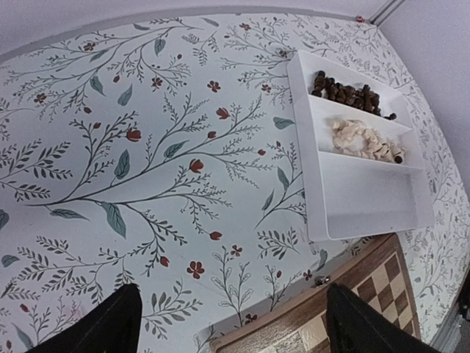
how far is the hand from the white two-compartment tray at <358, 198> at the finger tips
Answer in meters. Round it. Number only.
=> 0.29
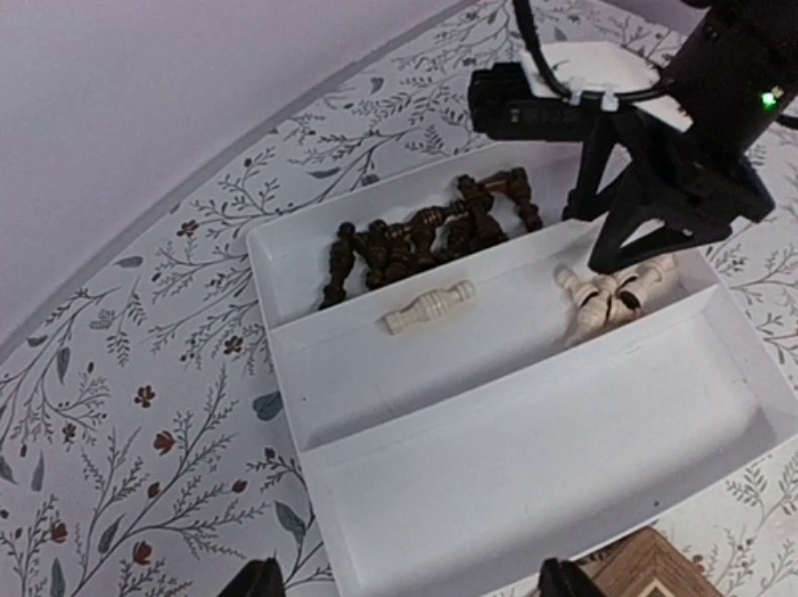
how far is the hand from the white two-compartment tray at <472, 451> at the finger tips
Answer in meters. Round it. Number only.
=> 0.21
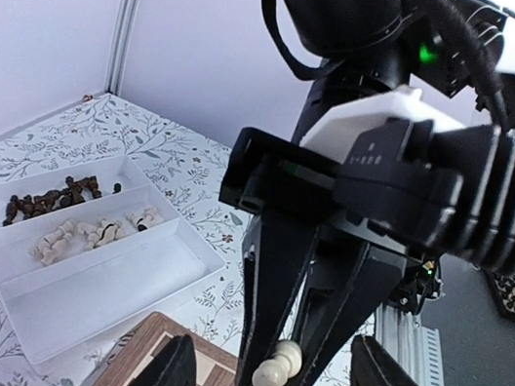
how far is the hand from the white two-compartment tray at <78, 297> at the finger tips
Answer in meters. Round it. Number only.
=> 0.33
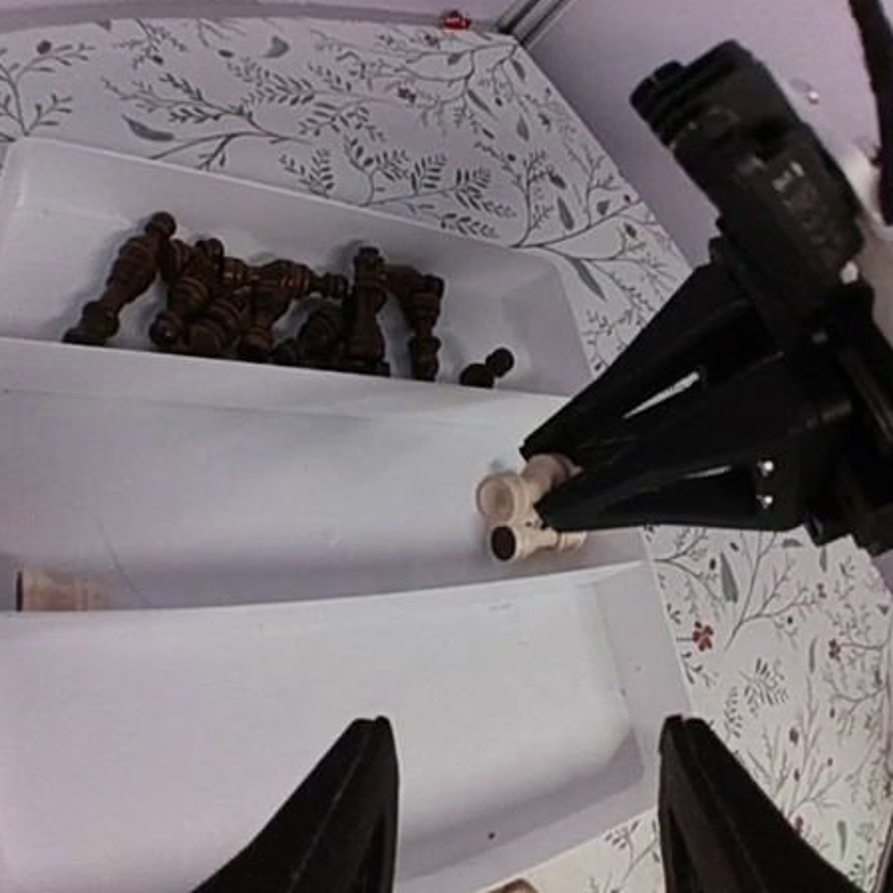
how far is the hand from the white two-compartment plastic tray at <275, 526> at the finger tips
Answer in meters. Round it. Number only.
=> 0.16
